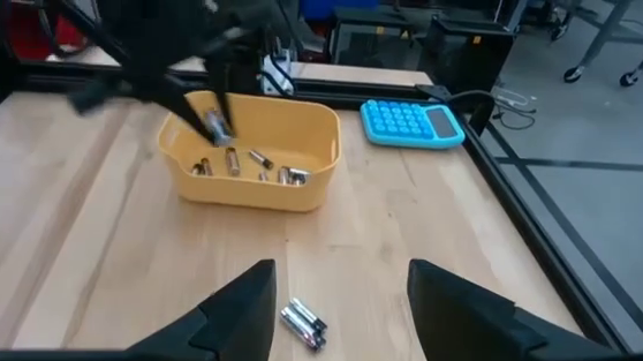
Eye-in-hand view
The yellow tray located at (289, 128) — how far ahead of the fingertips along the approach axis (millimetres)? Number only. 432
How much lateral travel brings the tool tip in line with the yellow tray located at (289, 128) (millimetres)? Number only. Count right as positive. -36
